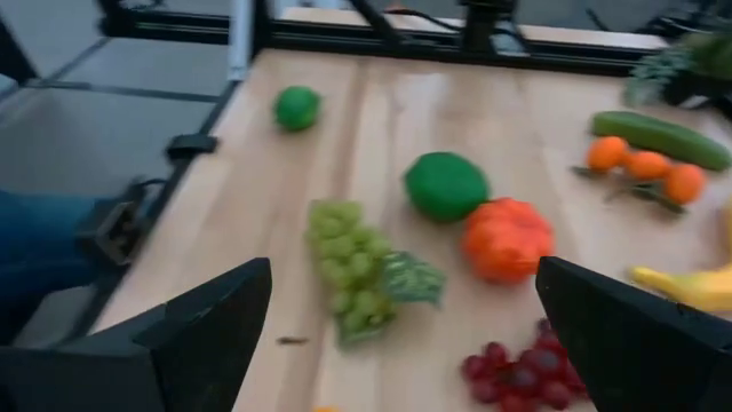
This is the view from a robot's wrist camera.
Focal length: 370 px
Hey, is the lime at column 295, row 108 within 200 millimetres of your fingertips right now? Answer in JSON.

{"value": false}

